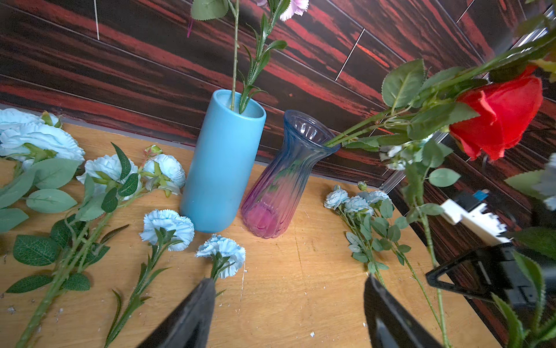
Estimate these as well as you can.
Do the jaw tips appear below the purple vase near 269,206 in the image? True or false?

True.

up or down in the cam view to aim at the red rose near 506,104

Move the hand up.

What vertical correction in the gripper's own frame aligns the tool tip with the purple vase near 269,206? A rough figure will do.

The TCP, moving up or down in the tool frame to center on the purple vase near 269,206, needs to go 11 cm down.

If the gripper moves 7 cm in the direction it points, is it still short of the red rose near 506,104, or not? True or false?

true

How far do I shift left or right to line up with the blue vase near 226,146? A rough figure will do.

Roughly 7 cm left for the blue vase near 226,146.

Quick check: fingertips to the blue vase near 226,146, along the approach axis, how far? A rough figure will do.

18 cm along the approach axis.

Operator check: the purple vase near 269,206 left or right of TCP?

I'd say left.

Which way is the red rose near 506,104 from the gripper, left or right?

right

